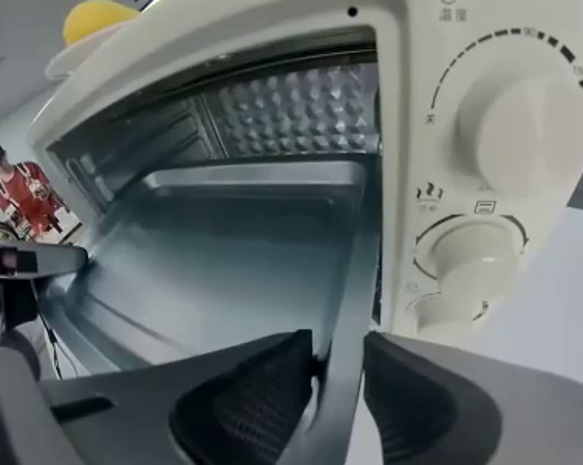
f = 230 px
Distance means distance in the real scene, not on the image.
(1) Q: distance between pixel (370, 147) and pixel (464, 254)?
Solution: approx. 28.4 cm
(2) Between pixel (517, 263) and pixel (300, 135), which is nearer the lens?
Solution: pixel (517, 263)
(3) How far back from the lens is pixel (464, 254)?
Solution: approx. 7.5 cm
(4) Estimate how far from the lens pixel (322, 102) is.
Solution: approx. 29.6 cm
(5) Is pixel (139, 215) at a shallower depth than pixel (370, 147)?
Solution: yes
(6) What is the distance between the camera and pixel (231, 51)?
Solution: approx. 6.9 cm
